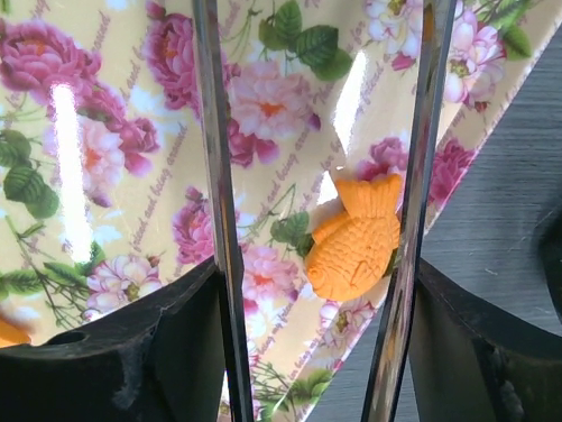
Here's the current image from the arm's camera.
### Does the hand's line of travel pass the orange pastry near (349, 258) at a distance of 1 cm or less?
no

### What advance is still needed to bring the fingertips level with the orange pastry near (349, 258)?
2.4 cm

### Is the robot's tool lined up with the floral tray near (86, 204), allowing 5 cm of error?
no

